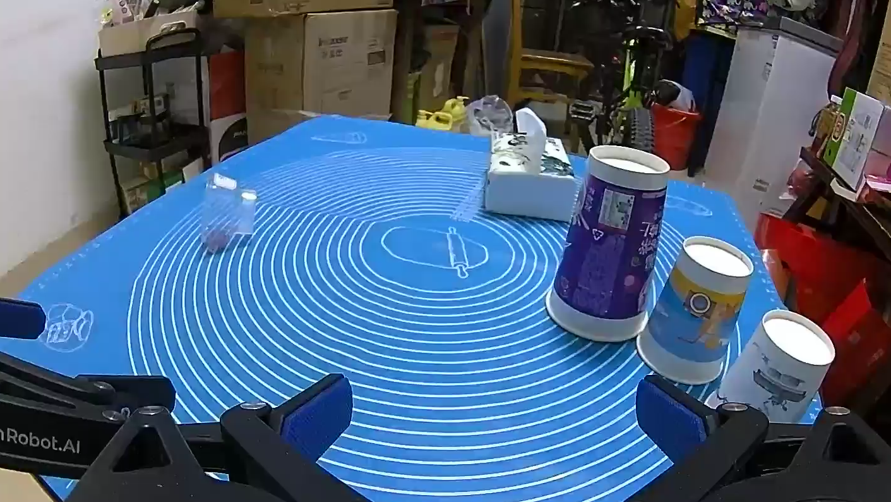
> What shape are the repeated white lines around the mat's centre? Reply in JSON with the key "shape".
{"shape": "concentric circles"}
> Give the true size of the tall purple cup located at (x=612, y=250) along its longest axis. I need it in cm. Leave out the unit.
13.8
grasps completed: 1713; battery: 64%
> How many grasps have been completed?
1713 grasps have been completed.
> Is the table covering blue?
Yes, it's blue.
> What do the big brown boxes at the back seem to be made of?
They seem to be made of cardboard.
